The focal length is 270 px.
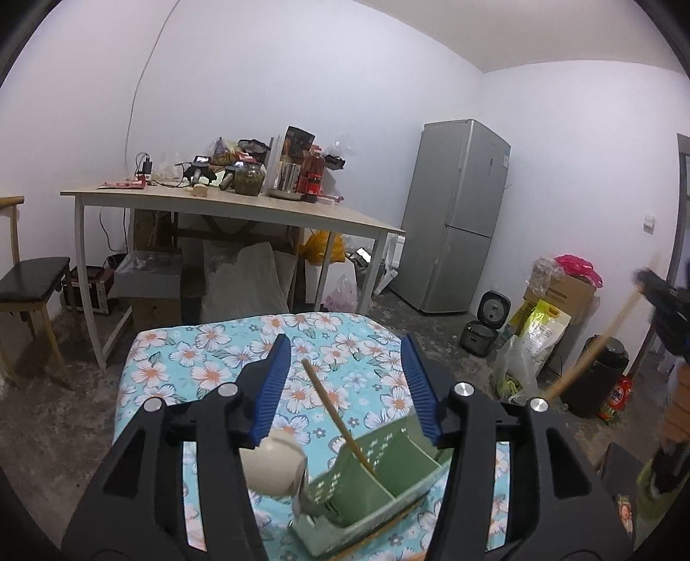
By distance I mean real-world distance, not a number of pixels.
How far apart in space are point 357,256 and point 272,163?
3.542 feet

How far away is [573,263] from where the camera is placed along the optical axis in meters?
1.263

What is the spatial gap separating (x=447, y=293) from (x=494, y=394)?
105.2cm

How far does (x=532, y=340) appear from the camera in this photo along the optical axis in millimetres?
1310

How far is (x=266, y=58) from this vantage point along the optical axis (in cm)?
150.0

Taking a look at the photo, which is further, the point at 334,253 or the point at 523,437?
the point at 334,253

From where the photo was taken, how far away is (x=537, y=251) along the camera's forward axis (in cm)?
176.2

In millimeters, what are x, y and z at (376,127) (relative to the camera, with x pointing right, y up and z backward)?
(256, 1268, -2031)

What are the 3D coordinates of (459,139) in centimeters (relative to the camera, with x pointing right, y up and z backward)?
(88.3, 105.5, -174.0)

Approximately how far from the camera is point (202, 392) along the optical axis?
32.7 centimetres

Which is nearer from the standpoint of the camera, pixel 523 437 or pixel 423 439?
pixel 523 437

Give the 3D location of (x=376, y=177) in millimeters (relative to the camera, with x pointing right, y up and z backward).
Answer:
(259, 848, -2207)

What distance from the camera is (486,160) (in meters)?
1.783

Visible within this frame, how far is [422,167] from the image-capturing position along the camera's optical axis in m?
2.176

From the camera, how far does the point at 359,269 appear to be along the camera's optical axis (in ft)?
6.610

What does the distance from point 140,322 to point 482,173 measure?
2.392m

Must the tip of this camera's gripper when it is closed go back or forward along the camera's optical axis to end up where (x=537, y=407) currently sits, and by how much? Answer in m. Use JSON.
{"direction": "back", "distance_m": 0.078}

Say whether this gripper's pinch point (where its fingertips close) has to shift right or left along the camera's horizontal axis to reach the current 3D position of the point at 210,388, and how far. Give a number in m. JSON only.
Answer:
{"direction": "left", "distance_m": 0.208}

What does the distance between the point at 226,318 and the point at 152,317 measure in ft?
1.219

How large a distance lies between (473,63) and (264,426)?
11.401ft

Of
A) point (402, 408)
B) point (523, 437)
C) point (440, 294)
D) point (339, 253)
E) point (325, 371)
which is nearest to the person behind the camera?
point (523, 437)

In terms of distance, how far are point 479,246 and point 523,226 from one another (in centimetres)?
45.5

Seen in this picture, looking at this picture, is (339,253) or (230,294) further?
(339,253)

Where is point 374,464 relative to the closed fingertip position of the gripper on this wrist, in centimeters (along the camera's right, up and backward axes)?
(2.9, -16.8, -9.8)

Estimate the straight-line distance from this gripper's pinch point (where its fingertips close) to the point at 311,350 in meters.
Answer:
0.398

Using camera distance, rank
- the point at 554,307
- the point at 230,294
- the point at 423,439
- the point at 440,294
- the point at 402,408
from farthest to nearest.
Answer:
the point at 440,294 → the point at 554,307 → the point at 230,294 → the point at 402,408 → the point at 423,439

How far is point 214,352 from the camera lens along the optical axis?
0.418m
